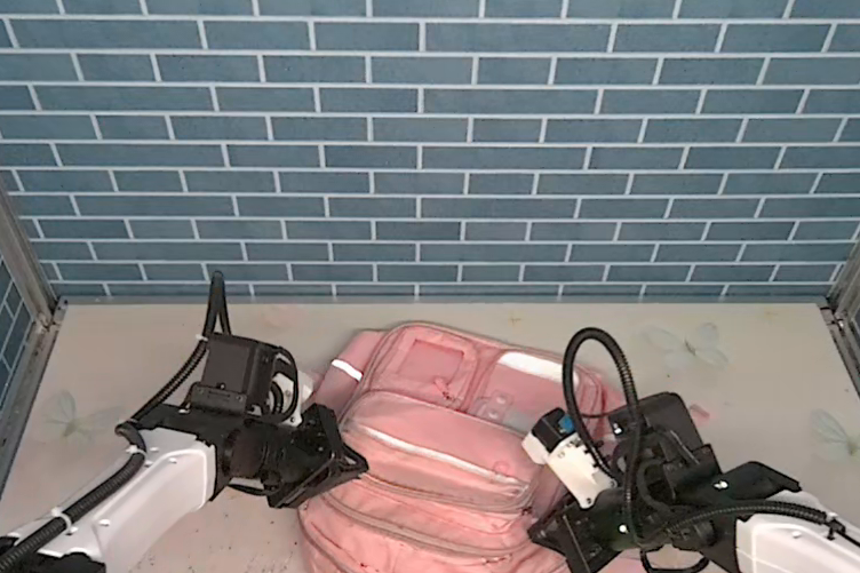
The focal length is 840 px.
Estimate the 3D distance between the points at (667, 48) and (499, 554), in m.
0.604
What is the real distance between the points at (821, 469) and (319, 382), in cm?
64.9
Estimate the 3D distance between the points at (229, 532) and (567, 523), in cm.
43.2
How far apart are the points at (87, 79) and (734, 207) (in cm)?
84.6
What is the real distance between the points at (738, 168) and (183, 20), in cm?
71.0
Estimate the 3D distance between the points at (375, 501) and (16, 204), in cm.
65.4
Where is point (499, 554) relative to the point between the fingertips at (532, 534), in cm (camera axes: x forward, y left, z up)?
1.0, 3.3, -2.2
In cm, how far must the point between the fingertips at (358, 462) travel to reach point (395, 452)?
4.1
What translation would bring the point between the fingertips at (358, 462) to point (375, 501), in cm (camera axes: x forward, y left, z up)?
-1.7, -1.9, -3.9
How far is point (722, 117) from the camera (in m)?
1.039
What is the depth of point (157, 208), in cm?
113.8
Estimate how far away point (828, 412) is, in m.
1.122
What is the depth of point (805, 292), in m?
1.274
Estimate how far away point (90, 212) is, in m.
1.149
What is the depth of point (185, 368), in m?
0.741
